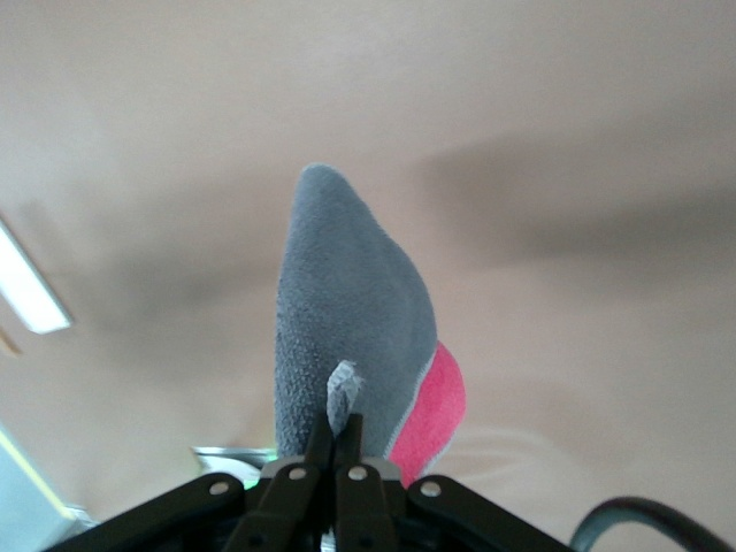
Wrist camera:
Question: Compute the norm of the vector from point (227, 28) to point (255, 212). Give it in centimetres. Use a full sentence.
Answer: A straight line from point (227, 28) to point (255, 212) would be 22.3cm long.

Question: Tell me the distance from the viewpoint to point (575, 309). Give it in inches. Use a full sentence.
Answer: From the lens, point (575, 309) is about 21.5in away.

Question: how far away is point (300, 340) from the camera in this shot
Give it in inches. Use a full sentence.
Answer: The range from the camera to point (300, 340) is 6.4in.

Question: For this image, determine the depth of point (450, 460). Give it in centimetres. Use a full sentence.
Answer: The depth of point (450, 460) is 72.7cm.

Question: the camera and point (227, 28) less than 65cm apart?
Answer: yes

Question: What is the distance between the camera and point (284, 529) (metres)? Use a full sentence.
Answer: Point (284, 529) has a depth from the camera of 0.089m.

